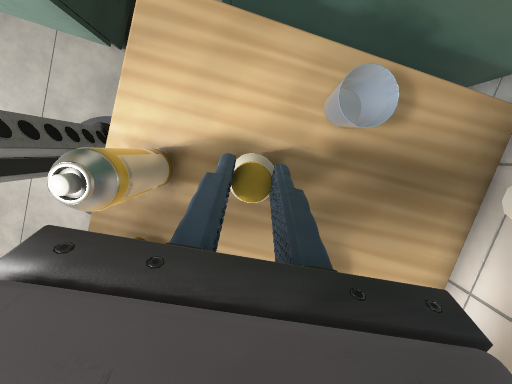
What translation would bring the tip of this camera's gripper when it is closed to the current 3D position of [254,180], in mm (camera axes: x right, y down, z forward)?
(1, 7, -12)

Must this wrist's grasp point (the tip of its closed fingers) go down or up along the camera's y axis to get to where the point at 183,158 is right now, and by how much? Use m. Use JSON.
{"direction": "up", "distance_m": 0.033}

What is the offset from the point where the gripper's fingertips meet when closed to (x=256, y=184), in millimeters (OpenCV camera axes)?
(3, 10, -12)

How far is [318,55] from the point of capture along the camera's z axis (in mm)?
359

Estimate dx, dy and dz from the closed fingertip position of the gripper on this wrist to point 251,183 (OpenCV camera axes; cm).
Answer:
(-0.1, 0.9, -1.2)

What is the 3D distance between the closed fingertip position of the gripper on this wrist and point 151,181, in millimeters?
146

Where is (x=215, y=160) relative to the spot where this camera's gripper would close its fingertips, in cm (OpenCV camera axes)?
(-5.7, -3.1, 16.9)

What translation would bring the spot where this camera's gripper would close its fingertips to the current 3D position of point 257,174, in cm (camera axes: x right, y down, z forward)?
(0.4, 0.3, -1.3)

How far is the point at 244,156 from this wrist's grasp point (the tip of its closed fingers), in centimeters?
7.7

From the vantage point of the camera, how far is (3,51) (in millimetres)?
1117

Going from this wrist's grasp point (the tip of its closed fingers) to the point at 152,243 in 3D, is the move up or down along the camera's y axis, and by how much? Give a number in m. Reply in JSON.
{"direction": "down", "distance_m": 0.031}

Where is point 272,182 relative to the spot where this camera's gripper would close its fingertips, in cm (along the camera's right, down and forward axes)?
(1.5, 0.9, -0.9)

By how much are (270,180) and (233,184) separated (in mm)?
29

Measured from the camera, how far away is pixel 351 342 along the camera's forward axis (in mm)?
59

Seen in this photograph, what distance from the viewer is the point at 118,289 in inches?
2.37

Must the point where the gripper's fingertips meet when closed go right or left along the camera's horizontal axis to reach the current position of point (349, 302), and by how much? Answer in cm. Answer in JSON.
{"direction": "right", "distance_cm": 2.8}

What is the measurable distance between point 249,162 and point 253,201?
3.0cm

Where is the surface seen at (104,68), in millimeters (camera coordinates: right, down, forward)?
(-680, -554, 1143)

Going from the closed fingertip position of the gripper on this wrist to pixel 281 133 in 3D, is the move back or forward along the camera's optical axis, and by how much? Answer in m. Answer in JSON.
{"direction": "forward", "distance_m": 0.166}

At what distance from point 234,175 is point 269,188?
1.13 inches
